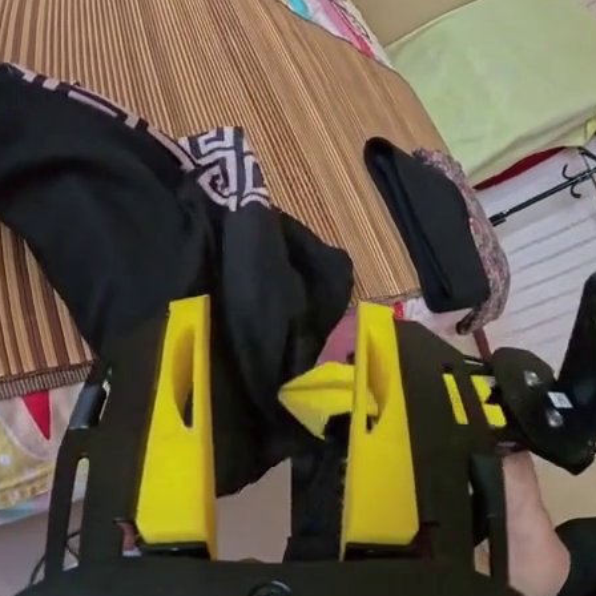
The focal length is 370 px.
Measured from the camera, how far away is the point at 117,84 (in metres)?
0.400

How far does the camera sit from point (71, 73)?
35.8 centimetres

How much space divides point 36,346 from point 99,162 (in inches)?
6.00

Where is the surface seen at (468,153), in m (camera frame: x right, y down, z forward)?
(1.081, -0.916, 2.154)

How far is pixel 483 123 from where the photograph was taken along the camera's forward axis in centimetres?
206.5

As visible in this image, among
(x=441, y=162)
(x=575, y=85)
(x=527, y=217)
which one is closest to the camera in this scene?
(x=441, y=162)

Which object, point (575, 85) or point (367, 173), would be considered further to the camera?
point (575, 85)

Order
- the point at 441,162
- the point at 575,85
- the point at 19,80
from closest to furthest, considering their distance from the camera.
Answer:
the point at 19,80 < the point at 441,162 < the point at 575,85

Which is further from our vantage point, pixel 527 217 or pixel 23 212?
pixel 527 217

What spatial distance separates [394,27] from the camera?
6.888 ft

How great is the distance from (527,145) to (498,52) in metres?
0.636

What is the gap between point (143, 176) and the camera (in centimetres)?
27.8

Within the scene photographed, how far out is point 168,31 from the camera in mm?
516

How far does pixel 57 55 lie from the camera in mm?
350

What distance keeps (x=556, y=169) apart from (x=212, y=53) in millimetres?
2682

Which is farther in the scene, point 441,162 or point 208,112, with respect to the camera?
point 441,162

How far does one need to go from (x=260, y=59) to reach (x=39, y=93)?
0.558 metres

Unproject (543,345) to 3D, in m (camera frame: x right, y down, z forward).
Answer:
(1.897, 0.349, 2.541)

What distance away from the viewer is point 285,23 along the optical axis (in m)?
0.855

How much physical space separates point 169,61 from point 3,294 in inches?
17.08

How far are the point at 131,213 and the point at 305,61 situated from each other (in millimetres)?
767

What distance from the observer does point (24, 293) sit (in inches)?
10.17

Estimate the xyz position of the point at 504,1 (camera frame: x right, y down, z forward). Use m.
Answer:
(1.386, -1.980, 1.834)
